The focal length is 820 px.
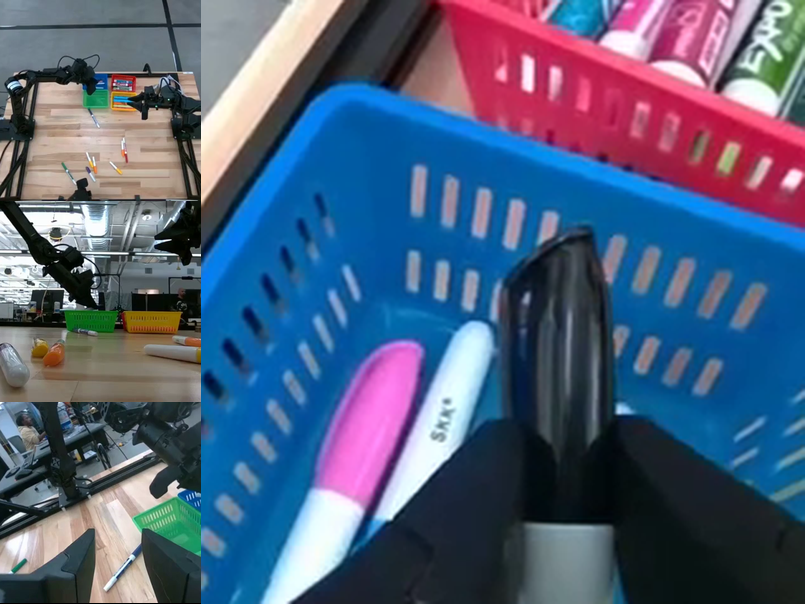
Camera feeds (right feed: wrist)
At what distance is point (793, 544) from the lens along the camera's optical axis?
70mm

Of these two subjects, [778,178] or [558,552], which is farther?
[778,178]

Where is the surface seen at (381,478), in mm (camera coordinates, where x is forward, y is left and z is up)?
(169, 25, -37)

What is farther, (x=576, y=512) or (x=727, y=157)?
(x=727, y=157)

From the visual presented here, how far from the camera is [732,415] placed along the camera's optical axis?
181 mm

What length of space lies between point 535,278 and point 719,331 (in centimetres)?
7.5

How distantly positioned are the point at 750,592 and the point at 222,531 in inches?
4.78

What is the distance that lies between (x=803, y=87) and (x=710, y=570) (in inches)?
6.93

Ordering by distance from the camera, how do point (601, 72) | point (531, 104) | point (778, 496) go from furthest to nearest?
point (531, 104) > point (601, 72) > point (778, 496)

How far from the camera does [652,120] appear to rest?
0.17 m

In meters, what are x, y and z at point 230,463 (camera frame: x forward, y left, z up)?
(0.154, 0.052, -0.031)

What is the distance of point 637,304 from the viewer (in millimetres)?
171

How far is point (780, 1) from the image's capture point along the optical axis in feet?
0.77

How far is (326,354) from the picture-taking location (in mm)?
177

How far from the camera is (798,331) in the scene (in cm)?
15.8

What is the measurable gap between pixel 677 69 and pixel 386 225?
0.08 m

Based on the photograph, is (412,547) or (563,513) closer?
(412,547)

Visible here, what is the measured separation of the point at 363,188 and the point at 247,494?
66 millimetres

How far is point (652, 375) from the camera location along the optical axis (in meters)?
0.19

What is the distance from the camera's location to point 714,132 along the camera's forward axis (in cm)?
16.8

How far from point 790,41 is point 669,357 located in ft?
0.34

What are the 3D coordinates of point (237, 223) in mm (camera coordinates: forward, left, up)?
(141, 46, 13)

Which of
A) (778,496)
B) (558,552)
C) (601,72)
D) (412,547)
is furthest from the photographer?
(601,72)
